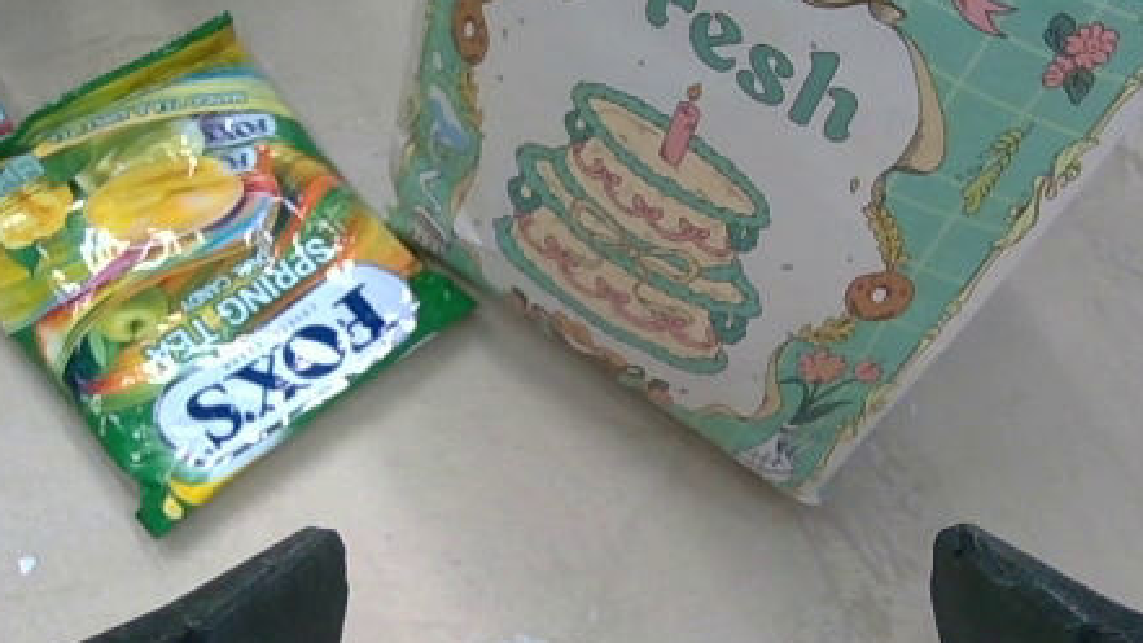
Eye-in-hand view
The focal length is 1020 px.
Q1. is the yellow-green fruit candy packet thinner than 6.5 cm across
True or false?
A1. False

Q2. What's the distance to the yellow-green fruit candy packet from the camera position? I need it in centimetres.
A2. Around 35.2 cm

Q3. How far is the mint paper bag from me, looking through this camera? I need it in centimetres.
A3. Around 26.6 cm

